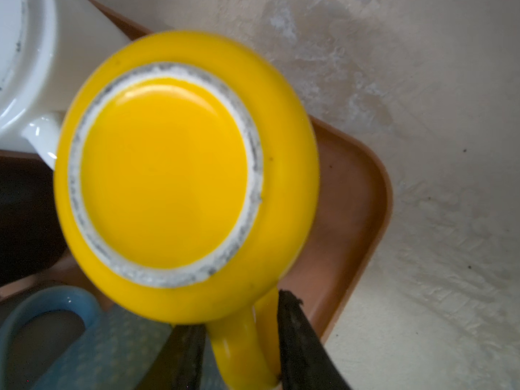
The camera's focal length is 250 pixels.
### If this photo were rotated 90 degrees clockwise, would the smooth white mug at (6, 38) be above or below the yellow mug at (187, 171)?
above

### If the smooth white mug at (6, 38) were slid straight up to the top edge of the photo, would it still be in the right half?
no

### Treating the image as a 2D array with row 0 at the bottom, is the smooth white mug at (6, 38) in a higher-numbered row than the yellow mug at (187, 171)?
yes

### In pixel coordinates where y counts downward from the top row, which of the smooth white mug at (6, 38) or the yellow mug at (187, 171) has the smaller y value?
the smooth white mug

